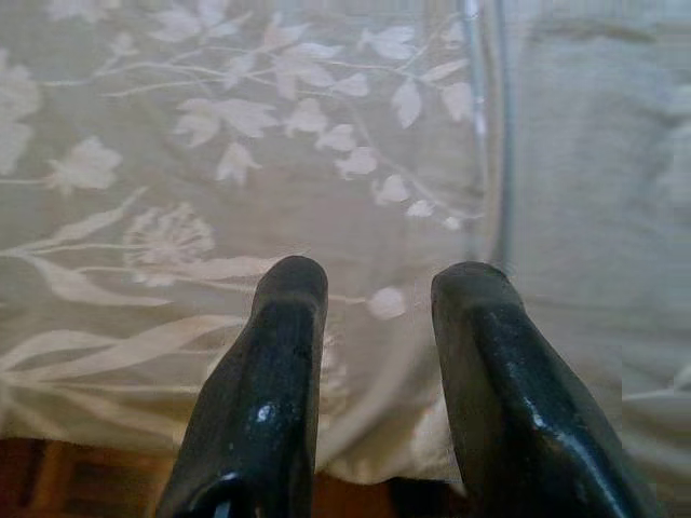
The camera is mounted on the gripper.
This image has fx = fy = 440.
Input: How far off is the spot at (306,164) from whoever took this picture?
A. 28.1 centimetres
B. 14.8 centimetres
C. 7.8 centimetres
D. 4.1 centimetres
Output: A.
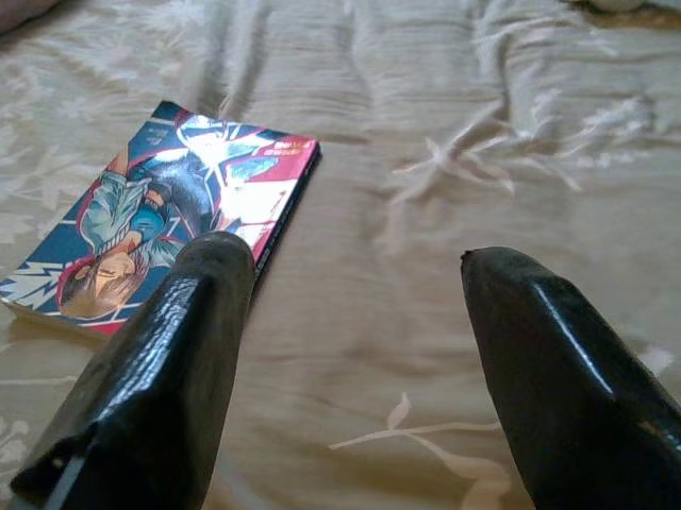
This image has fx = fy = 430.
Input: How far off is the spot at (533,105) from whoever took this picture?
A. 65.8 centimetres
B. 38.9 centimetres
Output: B.
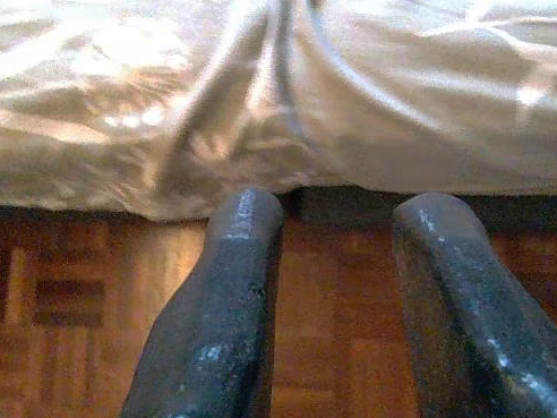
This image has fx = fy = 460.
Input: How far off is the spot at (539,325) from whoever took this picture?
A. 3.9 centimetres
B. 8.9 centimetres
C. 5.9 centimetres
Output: C.
